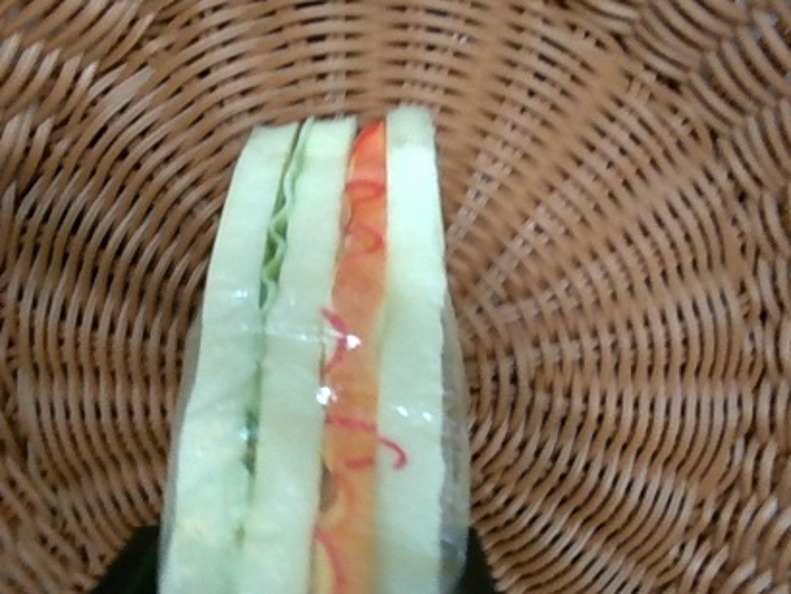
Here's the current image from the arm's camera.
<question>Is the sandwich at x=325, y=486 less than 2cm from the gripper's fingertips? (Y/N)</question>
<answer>N</answer>
